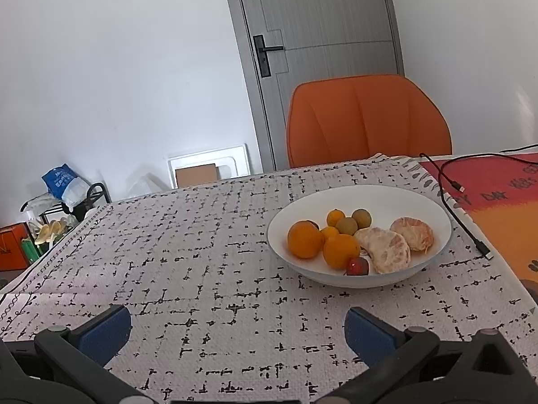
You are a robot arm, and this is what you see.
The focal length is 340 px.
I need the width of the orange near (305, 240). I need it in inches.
1.6 inches
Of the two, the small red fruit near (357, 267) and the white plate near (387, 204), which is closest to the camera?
The small red fruit
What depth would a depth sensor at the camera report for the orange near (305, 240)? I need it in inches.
13.8 inches
